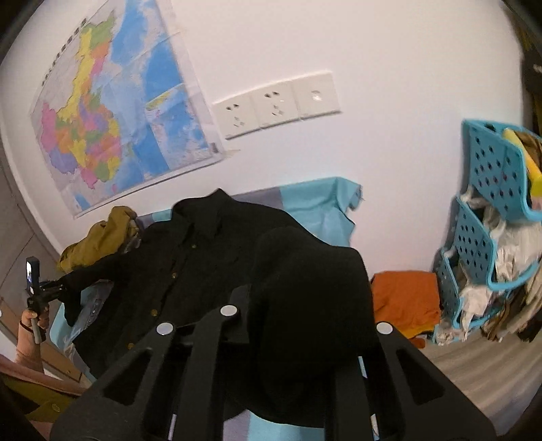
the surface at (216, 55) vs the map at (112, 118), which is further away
The map at (112, 118).

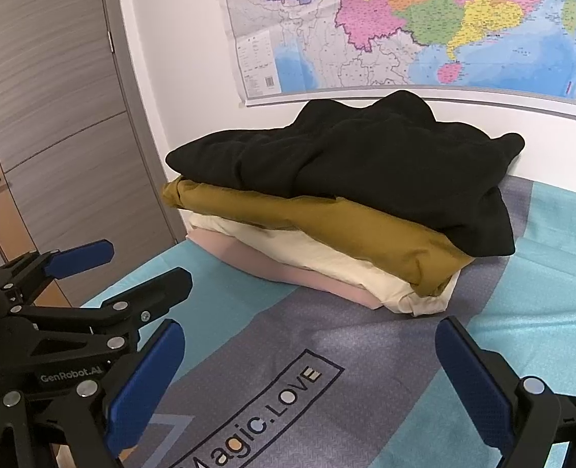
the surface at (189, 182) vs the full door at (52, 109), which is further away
The full door at (52, 109).

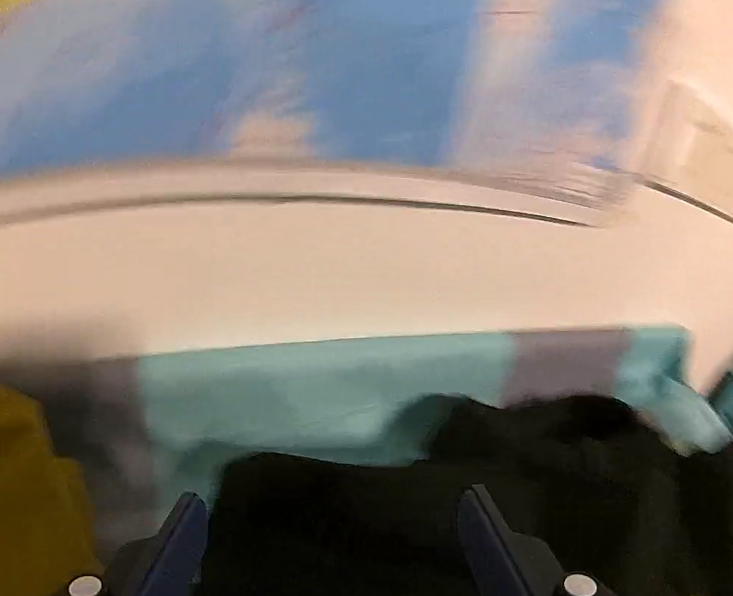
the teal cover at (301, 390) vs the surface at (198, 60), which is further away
The teal cover at (301, 390).

